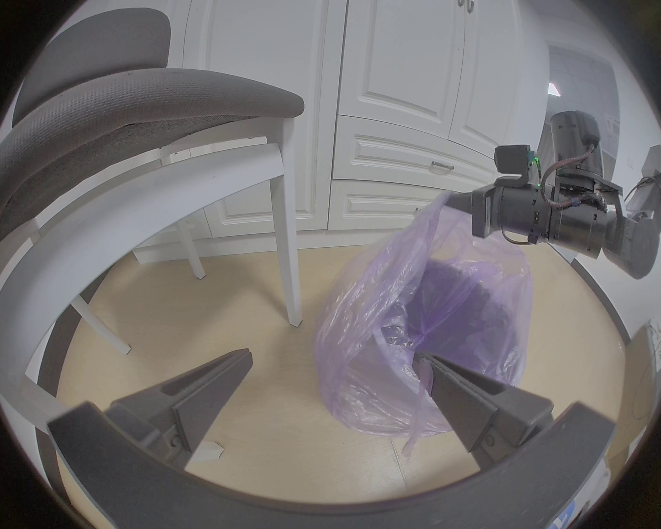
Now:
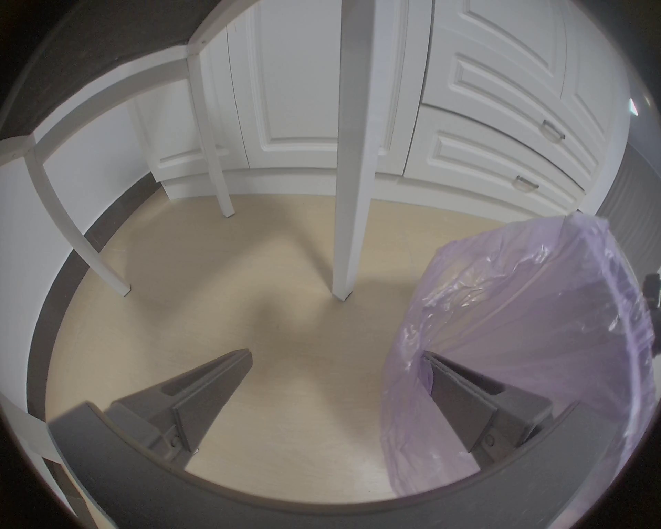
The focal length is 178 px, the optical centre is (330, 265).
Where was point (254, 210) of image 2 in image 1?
[221, 270]
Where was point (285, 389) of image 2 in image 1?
[272, 388]
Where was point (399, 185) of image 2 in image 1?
[326, 235]
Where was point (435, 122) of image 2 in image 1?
[344, 189]
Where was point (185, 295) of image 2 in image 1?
[184, 344]
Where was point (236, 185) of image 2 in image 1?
[201, 250]
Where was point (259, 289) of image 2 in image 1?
[239, 330]
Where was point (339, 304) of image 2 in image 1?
[295, 329]
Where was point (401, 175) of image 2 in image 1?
[326, 229]
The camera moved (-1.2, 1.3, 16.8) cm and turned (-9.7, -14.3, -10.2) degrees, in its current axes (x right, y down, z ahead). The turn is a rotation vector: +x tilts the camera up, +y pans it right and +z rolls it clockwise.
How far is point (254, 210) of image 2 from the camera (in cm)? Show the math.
In image 1: (221, 270)
Lens distortion: too large to triangulate
Depth ≈ 43.9 cm
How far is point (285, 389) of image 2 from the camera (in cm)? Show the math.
In image 1: (272, 388)
Lens distortion: too large to triangulate
Depth ≈ 20.1 cm
